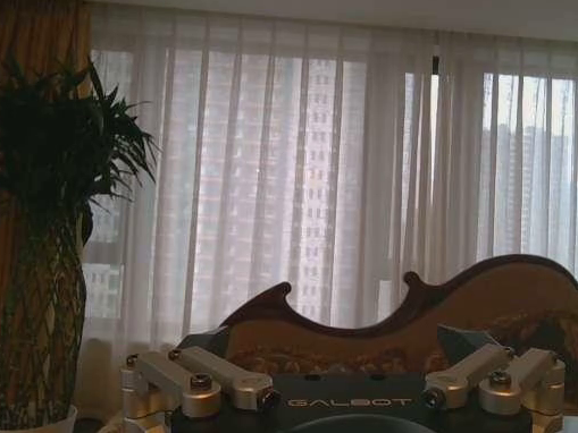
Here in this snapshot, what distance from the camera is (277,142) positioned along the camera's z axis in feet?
8.499

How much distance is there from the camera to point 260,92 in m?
2.614

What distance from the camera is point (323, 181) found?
2572mm

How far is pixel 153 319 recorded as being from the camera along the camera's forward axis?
2.509 m

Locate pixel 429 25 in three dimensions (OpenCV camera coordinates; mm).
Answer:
(767, -1040, 2419)

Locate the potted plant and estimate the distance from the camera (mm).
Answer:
(43, 261), 1790 mm

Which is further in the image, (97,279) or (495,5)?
(97,279)

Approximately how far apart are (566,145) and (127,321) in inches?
108.63

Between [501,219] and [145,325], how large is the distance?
2.137m

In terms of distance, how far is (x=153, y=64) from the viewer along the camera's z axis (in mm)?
2631

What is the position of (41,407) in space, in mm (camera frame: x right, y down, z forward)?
(-966, 749, 1764)

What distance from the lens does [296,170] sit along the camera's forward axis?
2.578 meters

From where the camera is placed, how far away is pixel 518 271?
1.895 meters

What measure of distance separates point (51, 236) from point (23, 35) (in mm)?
1331

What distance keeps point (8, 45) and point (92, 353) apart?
171.2cm

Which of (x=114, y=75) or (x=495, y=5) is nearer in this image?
(x=495, y=5)

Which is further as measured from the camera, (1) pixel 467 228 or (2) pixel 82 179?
(1) pixel 467 228

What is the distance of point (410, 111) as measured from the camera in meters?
2.616
